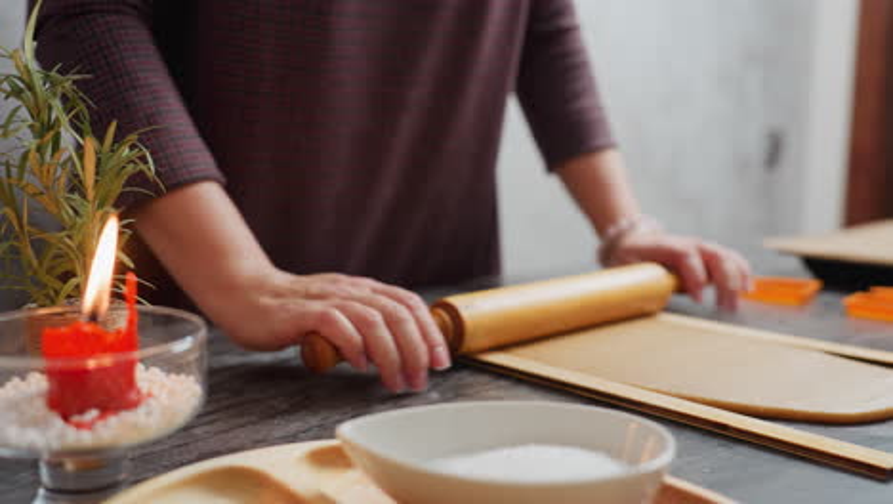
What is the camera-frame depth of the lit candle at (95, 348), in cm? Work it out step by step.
Edge pixels: (109, 215), (121, 411)
Real size parallel to the image plane ~ 10.6 cm
Size in the image = sqrt((121 - 109)**2 + (411 - 215)**2) = 196 px
Focal length ~ 890 px
Depth = focal length * real size / size in the image = 890 * 10.6 / 196 = 48.1 cm
